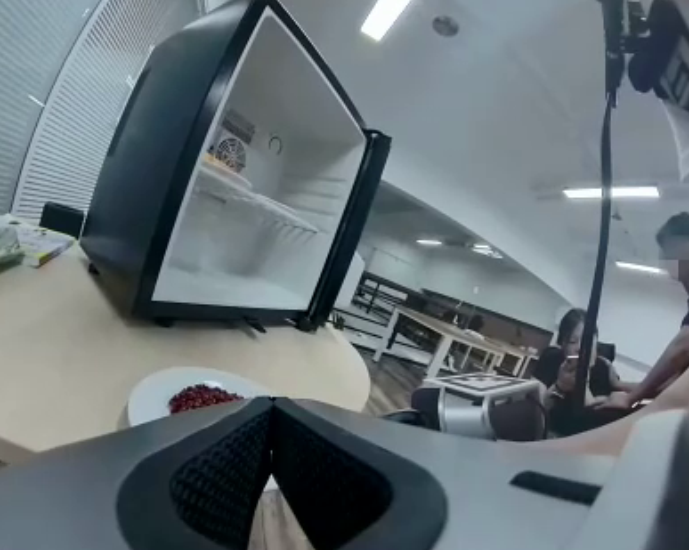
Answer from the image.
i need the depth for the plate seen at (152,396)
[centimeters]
Approximately 16.8 centimeters.
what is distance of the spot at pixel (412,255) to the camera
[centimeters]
The depth is 524.9 centimeters.
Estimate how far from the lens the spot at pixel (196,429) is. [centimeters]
Estimated at 7.0 centimeters.
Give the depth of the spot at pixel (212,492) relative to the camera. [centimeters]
Its depth is about 6.4 centimeters.
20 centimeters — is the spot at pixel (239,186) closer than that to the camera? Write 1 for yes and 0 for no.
0
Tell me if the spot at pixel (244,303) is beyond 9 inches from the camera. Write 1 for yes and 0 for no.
1
